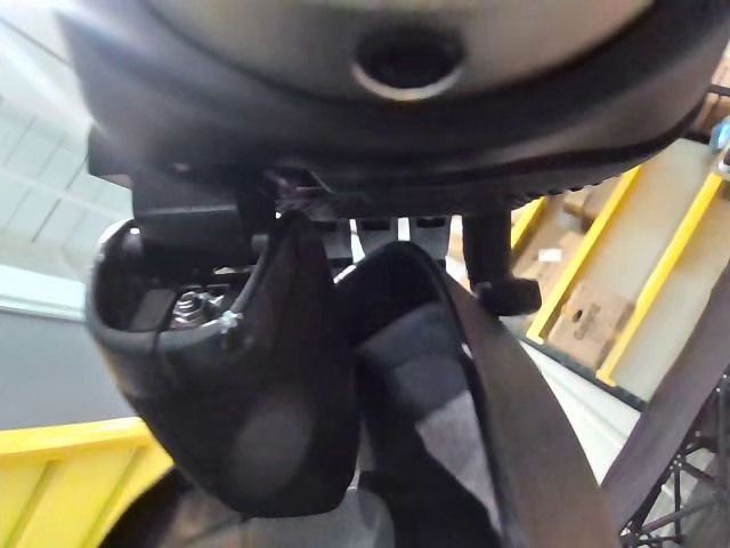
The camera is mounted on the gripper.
In this image, the depth of the point at <570, 442> is roughly 90mm.
From the lens, the point at <229, 518> is about 67mm away.
Measured from the camera, the point at <192, 523> is 68mm away.
From where the picture was taken, the point at <487, 473> is about 62mm away.
Seen from the camera, the point at <311, 357> lies at a depth of 65mm.
